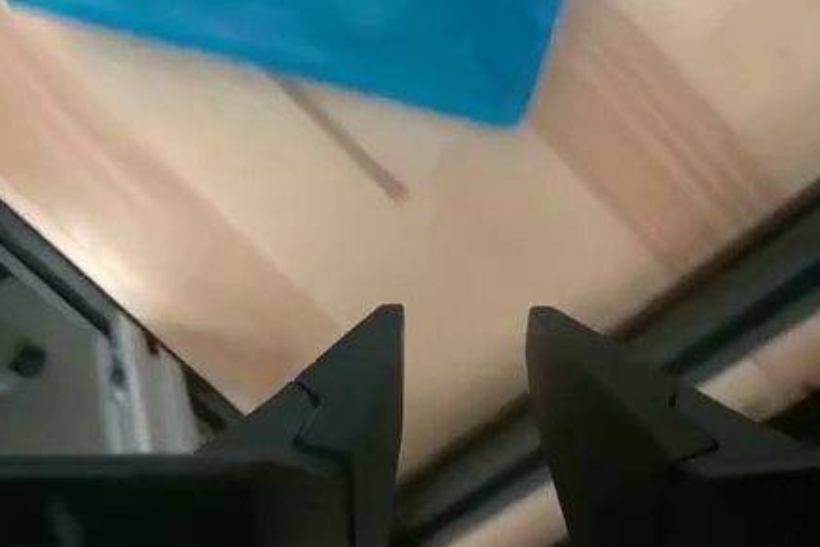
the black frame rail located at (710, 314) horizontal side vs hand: Right.
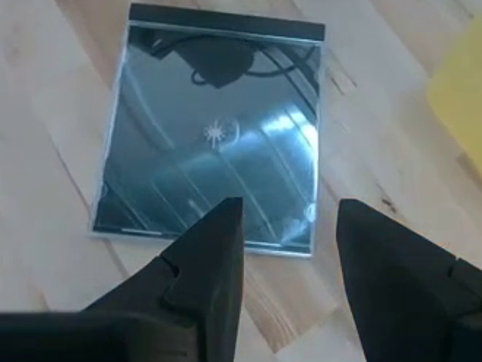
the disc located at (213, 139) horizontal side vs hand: Left.
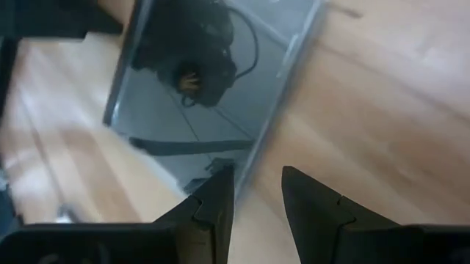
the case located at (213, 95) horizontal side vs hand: Left.
